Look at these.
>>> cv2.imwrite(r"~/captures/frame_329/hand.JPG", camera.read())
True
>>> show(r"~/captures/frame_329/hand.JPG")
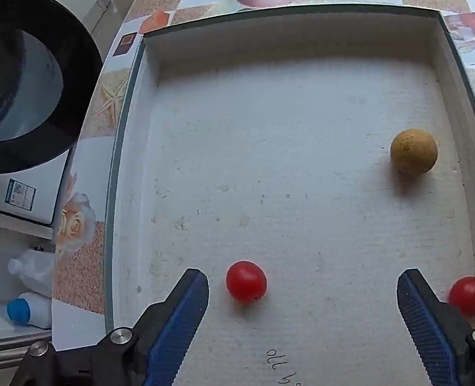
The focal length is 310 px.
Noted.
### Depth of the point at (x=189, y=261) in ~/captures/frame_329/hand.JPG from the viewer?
It's roughly 181 millimetres from the lens.

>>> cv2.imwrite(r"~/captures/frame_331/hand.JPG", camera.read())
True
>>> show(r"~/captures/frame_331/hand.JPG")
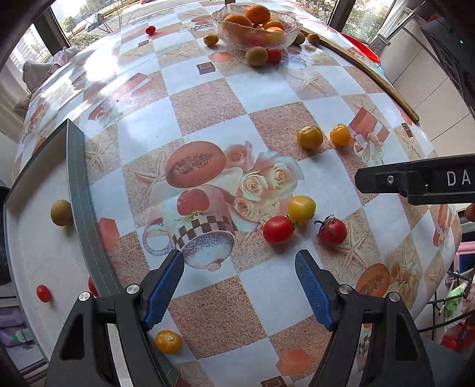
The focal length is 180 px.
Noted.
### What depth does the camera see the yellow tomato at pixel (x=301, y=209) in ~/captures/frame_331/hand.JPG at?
The depth is 130 millimetres.

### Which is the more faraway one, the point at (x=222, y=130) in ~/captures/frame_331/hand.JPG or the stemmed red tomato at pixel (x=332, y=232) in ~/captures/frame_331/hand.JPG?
The point at (x=222, y=130) in ~/captures/frame_331/hand.JPG, by depth.

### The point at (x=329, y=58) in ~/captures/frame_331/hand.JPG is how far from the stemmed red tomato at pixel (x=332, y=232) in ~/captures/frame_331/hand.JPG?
That's roughly 279 millimetres.

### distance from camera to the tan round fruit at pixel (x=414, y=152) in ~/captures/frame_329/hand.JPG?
It's roughly 142 millimetres from the lens.

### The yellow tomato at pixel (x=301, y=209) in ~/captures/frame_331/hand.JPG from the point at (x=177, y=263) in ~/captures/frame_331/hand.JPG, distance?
I'd say 93 millimetres.

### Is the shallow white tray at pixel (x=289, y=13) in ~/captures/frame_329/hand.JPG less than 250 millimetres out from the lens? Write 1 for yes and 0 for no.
1

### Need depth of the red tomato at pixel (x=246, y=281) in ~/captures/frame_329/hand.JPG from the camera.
152 millimetres from the camera.

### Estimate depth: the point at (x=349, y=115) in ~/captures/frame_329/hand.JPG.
It's about 180 millimetres away.

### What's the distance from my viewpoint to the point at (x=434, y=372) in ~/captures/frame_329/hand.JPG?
Approximately 62 millimetres.

